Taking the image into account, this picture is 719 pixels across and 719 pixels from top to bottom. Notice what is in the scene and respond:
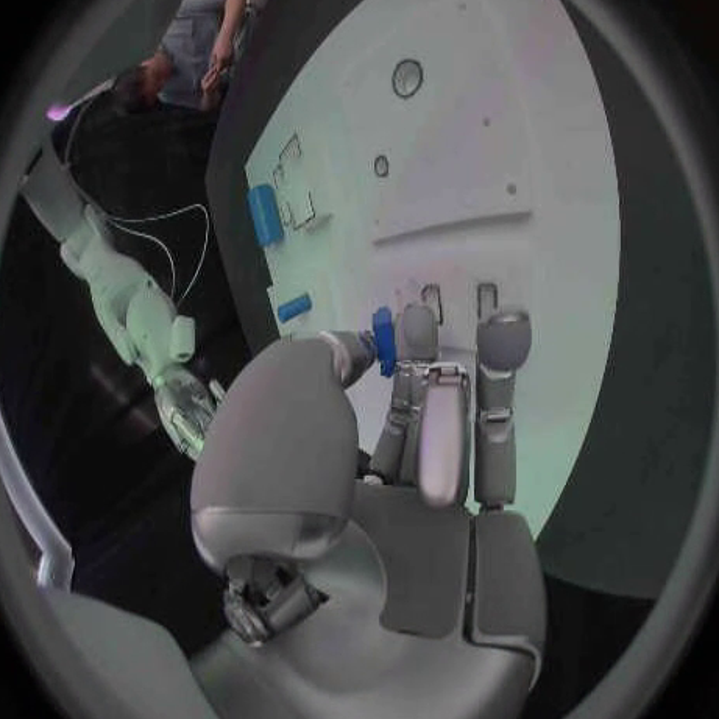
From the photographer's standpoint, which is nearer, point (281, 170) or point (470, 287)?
point (470, 287)

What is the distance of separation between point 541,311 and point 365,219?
5.19 inches

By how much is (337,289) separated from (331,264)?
2.1 centimetres

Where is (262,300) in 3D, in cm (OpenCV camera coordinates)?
(-18.6, -9.2, 37.8)

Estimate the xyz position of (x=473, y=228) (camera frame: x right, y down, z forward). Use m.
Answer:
(0.067, -0.062, 0.105)

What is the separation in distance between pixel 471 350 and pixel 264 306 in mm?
368

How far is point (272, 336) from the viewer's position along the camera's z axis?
0.406m

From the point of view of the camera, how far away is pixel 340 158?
0.461ft

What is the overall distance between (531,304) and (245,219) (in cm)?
40.4

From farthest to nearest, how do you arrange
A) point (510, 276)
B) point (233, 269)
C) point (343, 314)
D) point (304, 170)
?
point (233, 269), point (343, 314), point (304, 170), point (510, 276)

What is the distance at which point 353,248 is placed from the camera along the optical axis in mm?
174

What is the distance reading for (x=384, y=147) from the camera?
11.4cm

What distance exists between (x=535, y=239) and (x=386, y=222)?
9.7 centimetres

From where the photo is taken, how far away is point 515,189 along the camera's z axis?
0.252ft

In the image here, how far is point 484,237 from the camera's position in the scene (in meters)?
0.102

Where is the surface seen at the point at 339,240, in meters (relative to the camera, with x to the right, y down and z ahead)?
(-0.018, -0.087, 0.182)

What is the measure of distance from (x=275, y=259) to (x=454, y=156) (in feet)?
0.840

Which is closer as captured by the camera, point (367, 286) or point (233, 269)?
point (367, 286)

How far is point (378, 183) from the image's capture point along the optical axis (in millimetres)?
129

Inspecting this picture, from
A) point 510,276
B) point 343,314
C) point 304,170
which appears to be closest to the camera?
point 510,276

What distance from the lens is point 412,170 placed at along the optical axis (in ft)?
0.359

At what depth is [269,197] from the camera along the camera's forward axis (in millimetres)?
213

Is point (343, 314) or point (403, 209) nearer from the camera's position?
point (403, 209)
